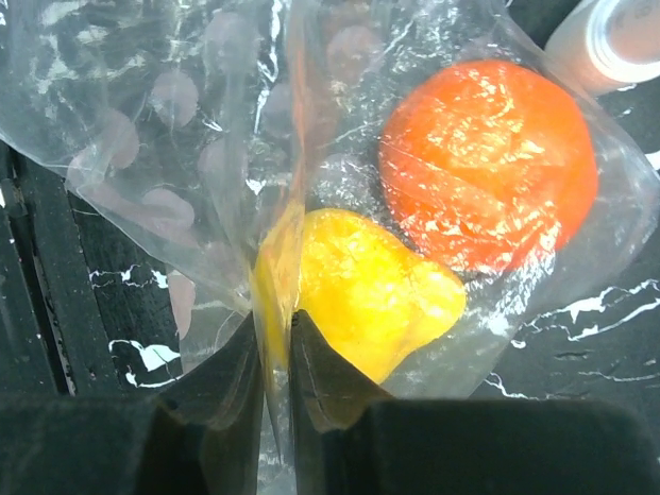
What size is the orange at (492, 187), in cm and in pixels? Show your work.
Physical size ≈ 8.2 cm
Endpoints: (462, 63), (513, 268)
Apparent size = √((513 - 462)² + (268 - 63)²) = 211 px
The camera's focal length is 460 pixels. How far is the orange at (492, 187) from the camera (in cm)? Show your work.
Distance = focal length · physical size / apparent size = 460 · 8.2 / 211 = 17.9 cm
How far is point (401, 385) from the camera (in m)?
0.23
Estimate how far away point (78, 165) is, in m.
0.23
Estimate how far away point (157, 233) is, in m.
0.23
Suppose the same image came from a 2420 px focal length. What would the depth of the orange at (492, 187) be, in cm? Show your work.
Distance = focal length · physical size / apparent size = 2420 · 8.2 / 211 = 94.0 cm
